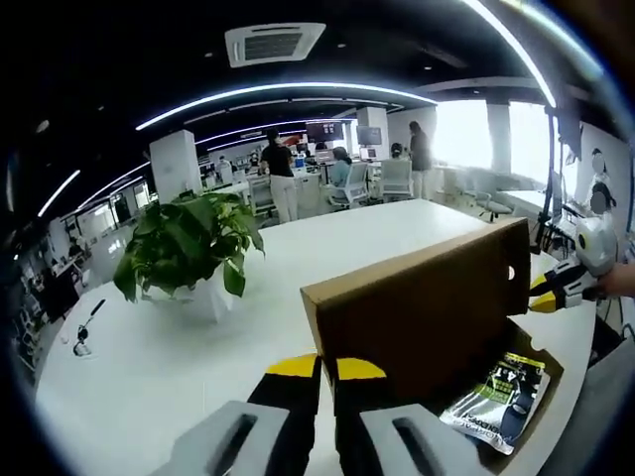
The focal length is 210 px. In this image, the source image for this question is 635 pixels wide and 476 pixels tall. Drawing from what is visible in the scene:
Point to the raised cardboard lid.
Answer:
(423,312)

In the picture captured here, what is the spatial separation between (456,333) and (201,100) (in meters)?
4.30

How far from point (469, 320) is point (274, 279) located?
498mm

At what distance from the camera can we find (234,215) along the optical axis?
41.9 centimetres

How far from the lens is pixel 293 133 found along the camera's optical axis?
5.31 m

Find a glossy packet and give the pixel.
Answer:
(496, 397)

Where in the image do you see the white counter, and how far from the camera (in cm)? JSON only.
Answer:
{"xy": [198, 337], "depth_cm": 38.9}

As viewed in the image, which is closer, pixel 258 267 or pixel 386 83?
pixel 258 267

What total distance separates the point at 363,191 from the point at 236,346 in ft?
8.98

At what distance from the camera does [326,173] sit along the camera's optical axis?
301.1 centimetres

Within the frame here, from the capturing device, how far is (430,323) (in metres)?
0.17

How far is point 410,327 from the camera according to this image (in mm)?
159

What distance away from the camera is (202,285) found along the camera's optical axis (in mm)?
374

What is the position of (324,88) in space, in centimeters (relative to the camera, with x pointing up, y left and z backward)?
(365.6, 4.7, -340.2)

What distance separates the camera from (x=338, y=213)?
3.427 ft

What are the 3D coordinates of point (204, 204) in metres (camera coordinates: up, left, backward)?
(0.095, 0.217, -0.317)

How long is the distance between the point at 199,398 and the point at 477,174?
4150 mm

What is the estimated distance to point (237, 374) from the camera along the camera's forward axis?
31.1 centimetres

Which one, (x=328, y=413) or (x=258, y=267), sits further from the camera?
(x=258, y=267)

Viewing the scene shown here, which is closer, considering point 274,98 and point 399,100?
point 274,98
